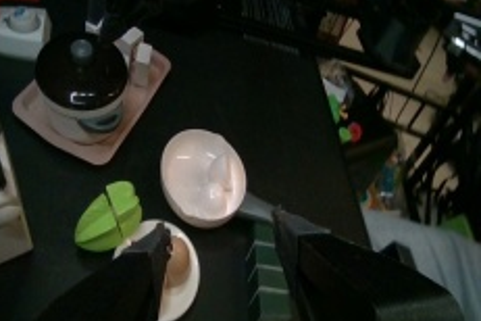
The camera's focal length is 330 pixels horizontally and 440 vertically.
If the camera were level and pointing due south, would the pot lid be toward the west or east?
east
If you read the photo like a line of Hebrew text, does the pot lid come before or after the middle?
after
